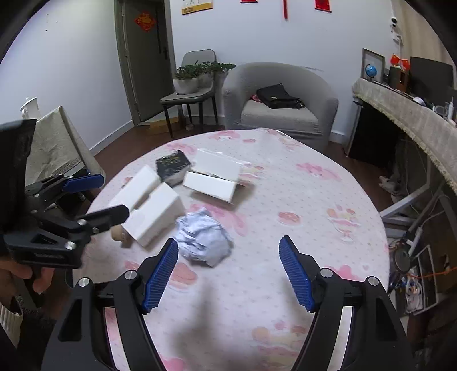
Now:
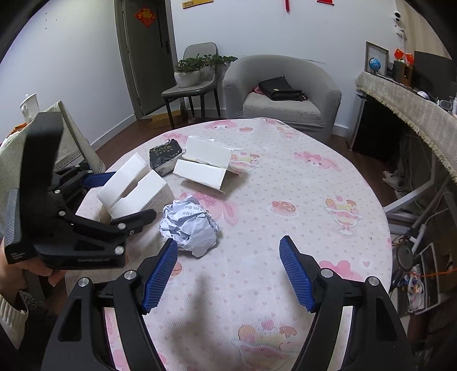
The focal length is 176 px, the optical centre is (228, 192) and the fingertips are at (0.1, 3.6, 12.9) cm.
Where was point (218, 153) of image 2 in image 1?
[227, 167]
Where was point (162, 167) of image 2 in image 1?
[170, 179]
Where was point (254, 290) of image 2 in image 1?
[263, 296]
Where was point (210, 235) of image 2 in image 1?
[223, 246]
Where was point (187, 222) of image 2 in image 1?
[203, 234]
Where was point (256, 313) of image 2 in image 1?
[259, 320]
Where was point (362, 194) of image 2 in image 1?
[360, 203]
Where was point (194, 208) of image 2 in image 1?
[208, 220]
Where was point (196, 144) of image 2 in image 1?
[205, 157]
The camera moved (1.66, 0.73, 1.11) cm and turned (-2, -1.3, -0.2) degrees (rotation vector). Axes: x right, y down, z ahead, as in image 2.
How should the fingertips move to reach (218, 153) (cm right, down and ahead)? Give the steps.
Same point in image 1: (227, 167)
Lens distortion: small
Corrected for the turn = (227, 167) rotated by (2, 1.3, 0.2) degrees = (231, 161)
Disparity in x = 231 - 218 = 13 px
Pixels from centre = 231 - 228 = 3 px
Depth = (focal length × move right - pixels from centre × move ahead) / disparity = (176 × 1.66 - 3 × 1.11) / 13 = (292.16 - 3.33) / 13 = 288.83 / 13 = 22.2 cm
Right of the camera = (x - centre x) × depth / focal length = (218 - 228) × 22.2 / 176 = -1.3 cm
Down from the camera = (y - centre y) × depth / focal length = (153 - 192) × 22.2 / 176 = -4.9 cm
From the fingertips = (right, down, depth) - fingertips = (-1.3, -4.9, 22.2) - (0.1, 3.6, 12.9) = (-1.4, -8.5, 9.3) cm
Would closing now pinch that exact spot? no
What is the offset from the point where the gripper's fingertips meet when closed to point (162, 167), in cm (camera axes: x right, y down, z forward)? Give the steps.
Same point in image 1: (170, 179)
Lens distortion: too large to triangulate
Estimated depth ≈ 25.3 cm
Right of the camera ≈ -10.1 cm
Down from the camera ≈ -3.7 cm
From the fingertips = (right, down, depth) - fingertips = (-10.1, -3.7, 25.3) - (0.1, 3.6, 12.9) = (-10.2, -7.3, 12.4) cm
Would closing now pinch that exact spot? no
